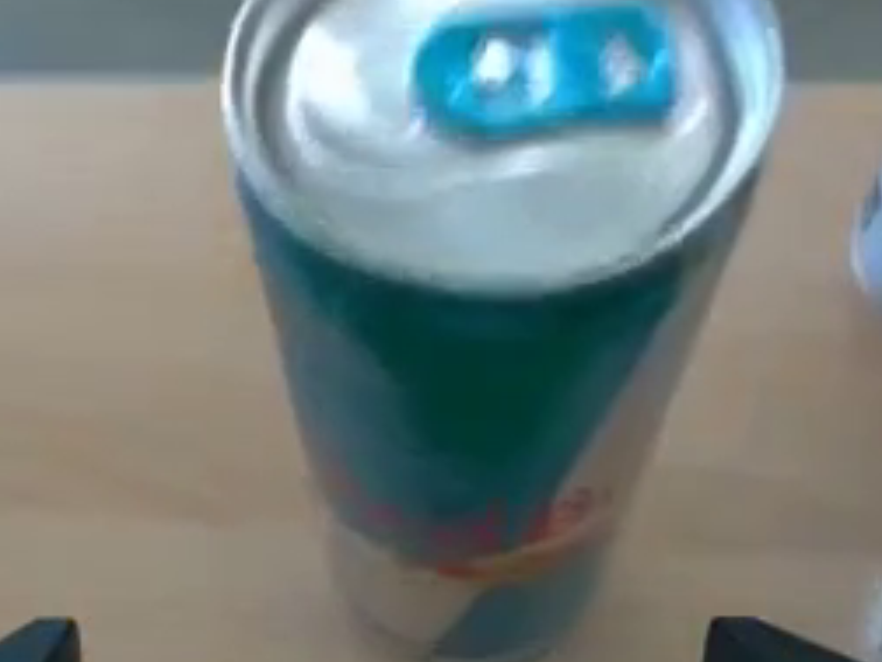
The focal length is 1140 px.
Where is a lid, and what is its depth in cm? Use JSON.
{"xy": [484, 64], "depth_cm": 10.7}
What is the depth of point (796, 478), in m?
0.229
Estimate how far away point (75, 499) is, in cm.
24.1
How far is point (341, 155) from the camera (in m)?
0.107
